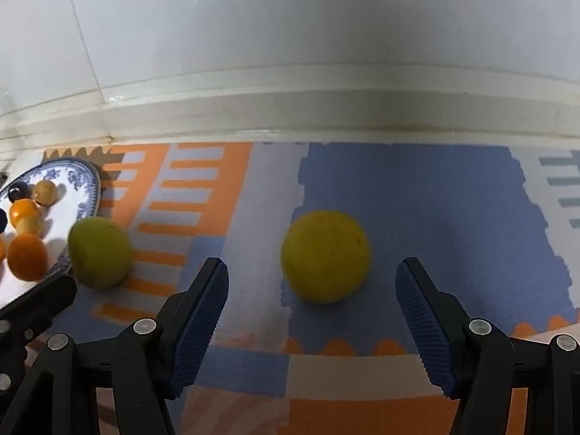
[request] If the yellow fruit at pixel x=325, y=253 had been mistakenly moved to exactly where the green fruit at pixel x=99, y=244 is, which way would it need to go back in the image, left or right?
[reply] right
[request] If you're looking at the green fruit at pixel x=99, y=244 in the image and want to look at the yellow fruit at pixel x=325, y=253 next, which way do you shift your gaze, right or left?
[reply] right
